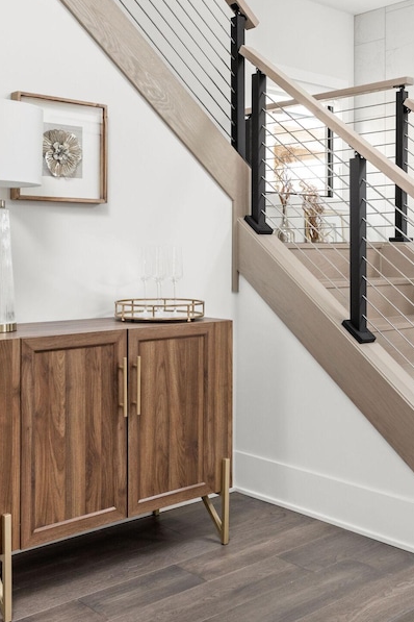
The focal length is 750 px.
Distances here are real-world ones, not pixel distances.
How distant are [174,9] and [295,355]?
2.70 m

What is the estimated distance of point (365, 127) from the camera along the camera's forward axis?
6246 millimetres

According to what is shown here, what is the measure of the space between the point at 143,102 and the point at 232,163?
549mm

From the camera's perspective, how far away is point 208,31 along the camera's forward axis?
4973 mm

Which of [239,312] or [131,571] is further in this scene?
[239,312]

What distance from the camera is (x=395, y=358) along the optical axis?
11.5 ft

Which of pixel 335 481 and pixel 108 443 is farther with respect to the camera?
pixel 335 481

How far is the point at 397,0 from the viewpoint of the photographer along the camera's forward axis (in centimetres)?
598

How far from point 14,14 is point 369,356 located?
1872 millimetres

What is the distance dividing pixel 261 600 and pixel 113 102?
1.91m

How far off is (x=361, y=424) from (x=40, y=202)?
1514 millimetres

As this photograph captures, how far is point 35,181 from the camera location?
2448 millimetres

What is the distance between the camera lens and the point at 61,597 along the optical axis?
2.49 m

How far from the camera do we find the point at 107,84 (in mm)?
2976

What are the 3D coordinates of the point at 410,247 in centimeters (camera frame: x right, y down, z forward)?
(117, -37, 429)

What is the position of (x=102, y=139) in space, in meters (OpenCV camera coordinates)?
(-0.42, -0.68, 2.95)

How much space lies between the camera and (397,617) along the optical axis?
7.63 feet

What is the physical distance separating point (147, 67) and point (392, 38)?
373cm

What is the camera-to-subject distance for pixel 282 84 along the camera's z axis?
327 cm

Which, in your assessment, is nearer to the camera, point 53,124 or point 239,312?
point 53,124

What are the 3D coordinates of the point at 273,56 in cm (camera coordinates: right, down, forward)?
(52, -198, 570)
